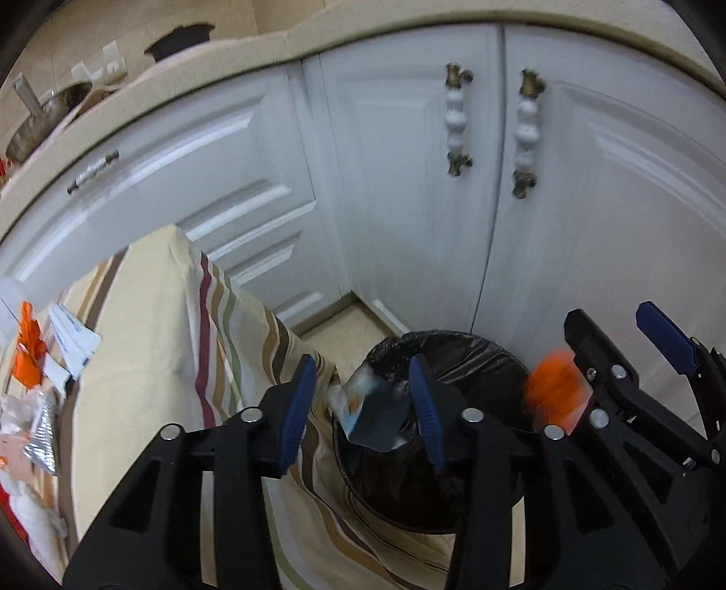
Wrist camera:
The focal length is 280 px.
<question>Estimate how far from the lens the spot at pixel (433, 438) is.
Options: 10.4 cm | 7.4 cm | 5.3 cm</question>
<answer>7.4 cm</answer>
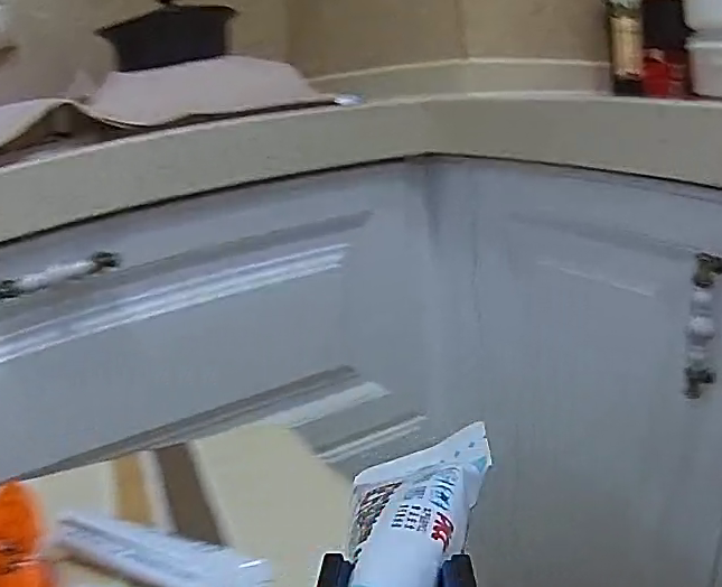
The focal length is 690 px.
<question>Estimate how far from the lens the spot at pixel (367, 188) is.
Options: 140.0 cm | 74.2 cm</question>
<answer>74.2 cm</answer>
